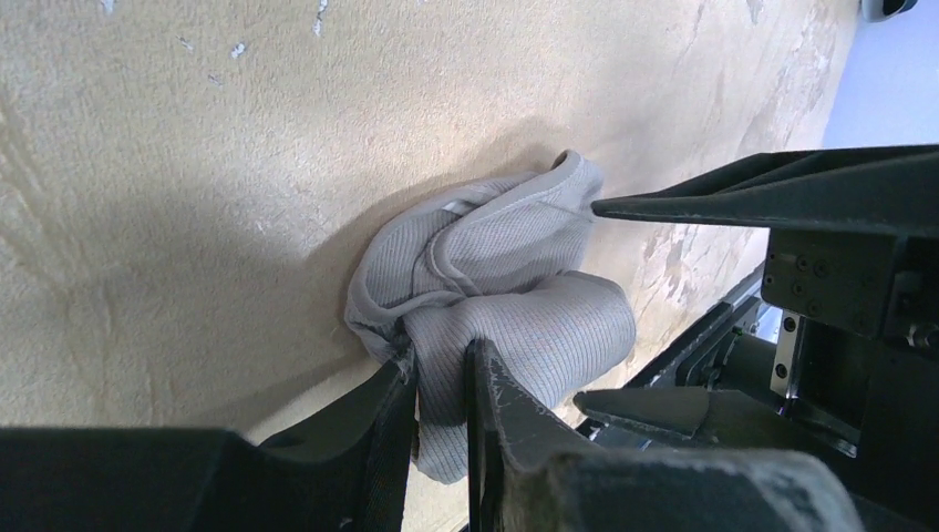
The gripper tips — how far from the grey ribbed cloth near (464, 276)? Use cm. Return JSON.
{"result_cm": 2.6}

